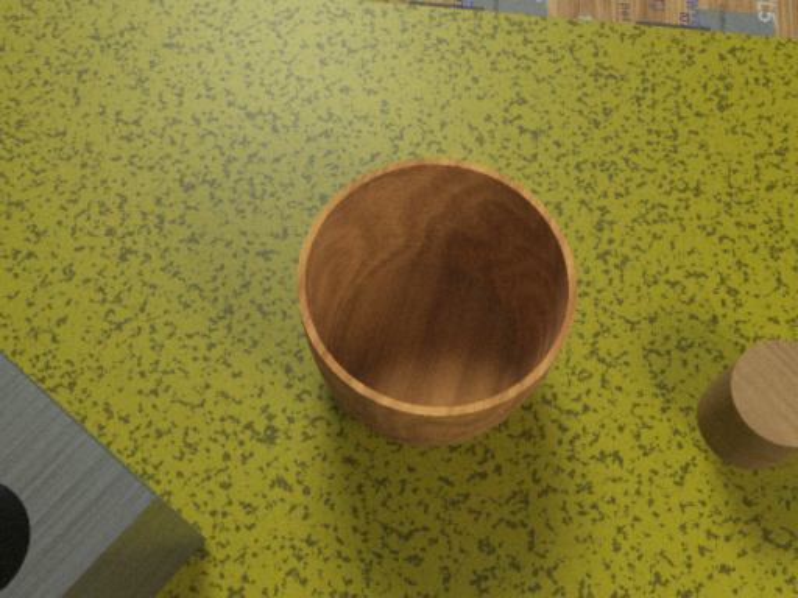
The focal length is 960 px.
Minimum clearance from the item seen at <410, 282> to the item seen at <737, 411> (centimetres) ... 5 centimetres
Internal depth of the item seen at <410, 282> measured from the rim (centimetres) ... 5 centimetres
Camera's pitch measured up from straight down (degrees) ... 22°
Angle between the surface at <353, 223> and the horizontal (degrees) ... 87°
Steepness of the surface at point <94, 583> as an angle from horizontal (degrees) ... 90°
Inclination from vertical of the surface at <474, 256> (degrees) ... 10°
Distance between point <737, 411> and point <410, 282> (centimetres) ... 10 centimetres
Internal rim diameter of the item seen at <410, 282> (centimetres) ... 7 centimetres
